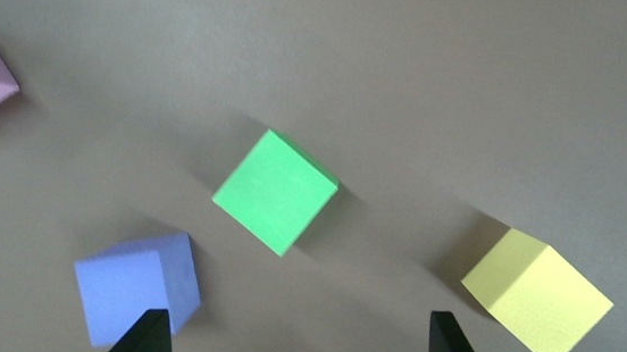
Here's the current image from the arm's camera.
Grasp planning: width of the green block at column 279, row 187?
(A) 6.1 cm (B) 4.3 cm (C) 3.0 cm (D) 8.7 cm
(A) 6.1 cm
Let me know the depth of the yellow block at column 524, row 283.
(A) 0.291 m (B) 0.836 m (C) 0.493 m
(A) 0.291 m
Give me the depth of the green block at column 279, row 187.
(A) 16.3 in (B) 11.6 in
(B) 11.6 in
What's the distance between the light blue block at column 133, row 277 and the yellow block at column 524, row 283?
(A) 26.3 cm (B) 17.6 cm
(A) 26.3 cm
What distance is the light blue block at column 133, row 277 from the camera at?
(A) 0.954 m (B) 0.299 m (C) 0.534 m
(B) 0.299 m
